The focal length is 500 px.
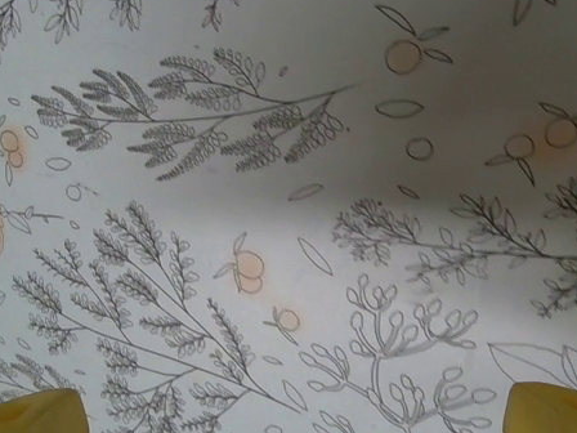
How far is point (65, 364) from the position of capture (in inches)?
7.76

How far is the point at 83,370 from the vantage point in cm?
19.4

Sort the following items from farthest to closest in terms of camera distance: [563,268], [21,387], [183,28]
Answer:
1. [21,387]
2. [183,28]
3. [563,268]

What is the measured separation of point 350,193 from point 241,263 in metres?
0.042

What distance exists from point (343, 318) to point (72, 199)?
0.333 ft

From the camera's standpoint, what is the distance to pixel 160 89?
0.493ft

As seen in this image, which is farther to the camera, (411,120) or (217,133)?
(217,133)

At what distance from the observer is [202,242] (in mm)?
158

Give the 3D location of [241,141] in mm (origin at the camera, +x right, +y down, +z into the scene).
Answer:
(-13, -22, 144)

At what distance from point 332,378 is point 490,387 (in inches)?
1.75

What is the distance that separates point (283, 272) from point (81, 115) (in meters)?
0.084

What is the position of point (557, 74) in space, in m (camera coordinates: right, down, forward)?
(0.060, -0.032, 0.111)

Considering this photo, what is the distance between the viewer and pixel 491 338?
13.1cm

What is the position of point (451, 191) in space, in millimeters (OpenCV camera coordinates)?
(41, -6, 126)

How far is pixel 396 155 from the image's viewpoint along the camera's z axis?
0.129m

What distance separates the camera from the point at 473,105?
0.119 m

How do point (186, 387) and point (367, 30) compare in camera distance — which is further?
point (186, 387)

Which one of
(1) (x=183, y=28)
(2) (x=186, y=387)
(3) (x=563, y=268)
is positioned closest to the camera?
(3) (x=563, y=268)

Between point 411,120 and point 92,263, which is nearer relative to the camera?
point 411,120

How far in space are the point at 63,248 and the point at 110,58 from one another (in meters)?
0.071

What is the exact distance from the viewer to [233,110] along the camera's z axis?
143 millimetres

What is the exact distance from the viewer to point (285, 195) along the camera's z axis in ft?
0.469
